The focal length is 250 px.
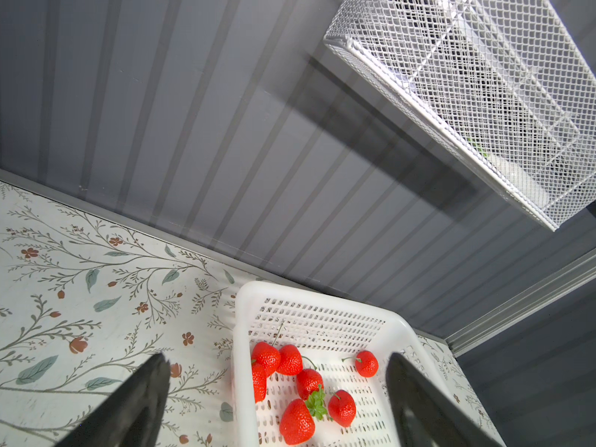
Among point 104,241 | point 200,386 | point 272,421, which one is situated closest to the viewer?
point 200,386

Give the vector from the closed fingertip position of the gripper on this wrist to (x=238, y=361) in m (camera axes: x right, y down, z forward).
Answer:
(-0.048, 0.072, 0.138)

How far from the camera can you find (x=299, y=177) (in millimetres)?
420

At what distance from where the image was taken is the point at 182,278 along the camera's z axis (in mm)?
375

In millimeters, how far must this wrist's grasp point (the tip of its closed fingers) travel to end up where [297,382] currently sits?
299

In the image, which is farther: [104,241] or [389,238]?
[389,238]

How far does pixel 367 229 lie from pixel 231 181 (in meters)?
0.276

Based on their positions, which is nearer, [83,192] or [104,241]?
[104,241]

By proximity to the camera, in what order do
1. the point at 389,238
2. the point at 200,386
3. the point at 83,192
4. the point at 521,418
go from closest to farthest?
1. the point at 200,386
2. the point at 83,192
3. the point at 389,238
4. the point at 521,418

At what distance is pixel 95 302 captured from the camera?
0.920 feet

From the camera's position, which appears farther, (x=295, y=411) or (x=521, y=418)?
(x=521, y=418)

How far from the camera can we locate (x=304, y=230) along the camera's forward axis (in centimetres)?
48.7

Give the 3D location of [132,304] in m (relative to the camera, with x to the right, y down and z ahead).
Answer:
(-0.215, 0.098, 0.306)

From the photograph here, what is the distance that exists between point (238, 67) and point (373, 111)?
0.201m

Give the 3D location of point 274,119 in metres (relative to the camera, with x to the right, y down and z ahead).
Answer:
(-0.035, -0.141, 0.362)

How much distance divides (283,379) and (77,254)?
321 millimetres

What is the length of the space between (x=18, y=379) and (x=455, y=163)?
2.020ft

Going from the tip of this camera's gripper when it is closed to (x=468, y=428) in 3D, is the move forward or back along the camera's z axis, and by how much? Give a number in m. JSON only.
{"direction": "back", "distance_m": 0.028}

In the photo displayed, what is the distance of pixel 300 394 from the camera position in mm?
342

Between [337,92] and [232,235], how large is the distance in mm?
287

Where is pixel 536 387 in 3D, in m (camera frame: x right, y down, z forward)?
(0.551, 0.356, 0.637)

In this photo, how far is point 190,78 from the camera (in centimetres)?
31.4

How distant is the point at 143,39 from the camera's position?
11.14 inches

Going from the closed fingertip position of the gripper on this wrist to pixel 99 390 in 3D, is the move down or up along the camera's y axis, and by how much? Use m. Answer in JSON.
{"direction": "down", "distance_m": 0.106}

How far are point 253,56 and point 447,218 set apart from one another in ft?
1.462

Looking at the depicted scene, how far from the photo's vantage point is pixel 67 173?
0.357 metres

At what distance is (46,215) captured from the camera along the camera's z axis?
0.310 metres
